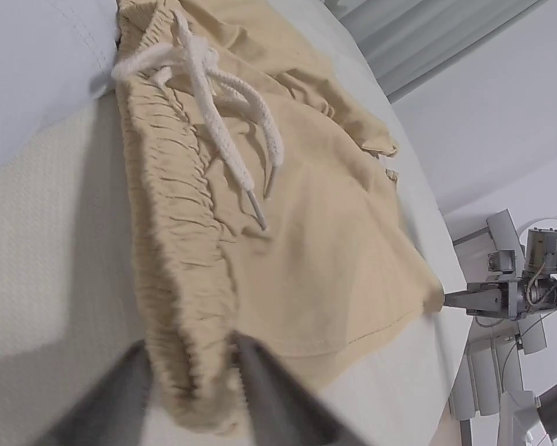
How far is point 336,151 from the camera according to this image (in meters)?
0.267

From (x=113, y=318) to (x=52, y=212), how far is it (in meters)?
0.044

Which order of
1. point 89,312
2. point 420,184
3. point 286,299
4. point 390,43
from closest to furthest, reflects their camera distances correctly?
point 89,312 → point 286,299 → point 420,184 → point 390,43

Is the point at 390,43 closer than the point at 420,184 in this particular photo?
No

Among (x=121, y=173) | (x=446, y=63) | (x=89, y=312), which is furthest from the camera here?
(x=446, y=63)

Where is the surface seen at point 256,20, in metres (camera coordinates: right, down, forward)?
(-0.010, -0.171, 0.224)

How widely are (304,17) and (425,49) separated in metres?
1.592

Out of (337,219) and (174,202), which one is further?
(337,219)

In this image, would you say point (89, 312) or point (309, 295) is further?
point (309, 295)

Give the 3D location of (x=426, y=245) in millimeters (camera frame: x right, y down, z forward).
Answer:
(297, 48, 603)

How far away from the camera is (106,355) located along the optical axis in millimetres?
88

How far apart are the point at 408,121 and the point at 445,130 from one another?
26.8cm

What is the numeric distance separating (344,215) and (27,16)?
229 millimetres

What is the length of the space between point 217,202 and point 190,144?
26 mm

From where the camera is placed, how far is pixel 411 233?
19.85 inches

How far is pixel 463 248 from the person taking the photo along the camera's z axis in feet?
7.431

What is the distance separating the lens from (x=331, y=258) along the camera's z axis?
7.68 inches

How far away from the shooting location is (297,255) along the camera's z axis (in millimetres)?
170

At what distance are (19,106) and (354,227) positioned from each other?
0.230 meters

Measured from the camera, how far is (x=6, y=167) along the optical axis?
0.242ft

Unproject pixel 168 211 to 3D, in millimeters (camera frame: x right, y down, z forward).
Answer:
(-35, -3, 94)

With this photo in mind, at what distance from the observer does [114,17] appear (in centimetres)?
11.0

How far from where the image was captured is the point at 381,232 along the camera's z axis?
0.306 m
